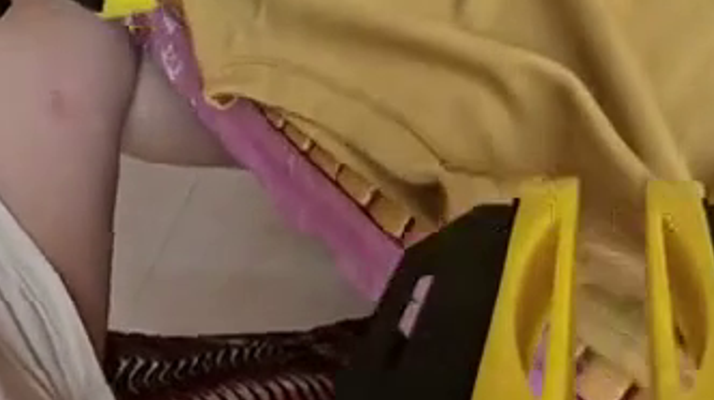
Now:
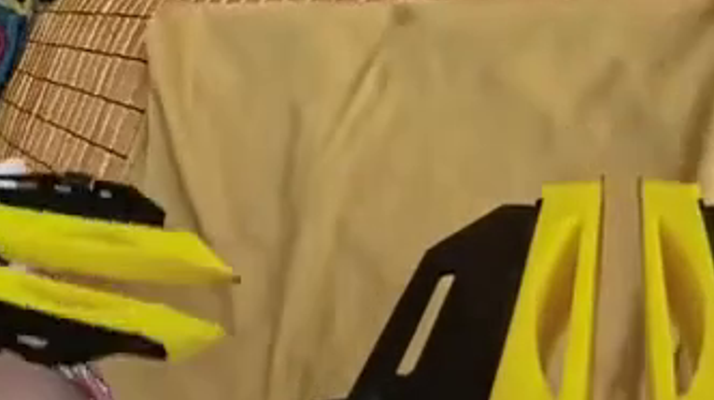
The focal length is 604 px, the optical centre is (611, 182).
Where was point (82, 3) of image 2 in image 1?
out of view
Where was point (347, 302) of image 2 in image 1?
out of view
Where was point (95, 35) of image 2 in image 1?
out of view
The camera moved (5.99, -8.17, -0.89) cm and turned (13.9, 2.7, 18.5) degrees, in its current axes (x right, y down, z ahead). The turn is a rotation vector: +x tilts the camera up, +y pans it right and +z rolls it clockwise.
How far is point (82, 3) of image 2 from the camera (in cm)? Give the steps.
Same point in image 1: out of view, so can't triangulate
Estimated depth ≈ 51.4 cm
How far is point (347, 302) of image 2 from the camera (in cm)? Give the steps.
Same point in image 1: out of view, so can't triangulate
Estimated depth ≈ 30.0 cm
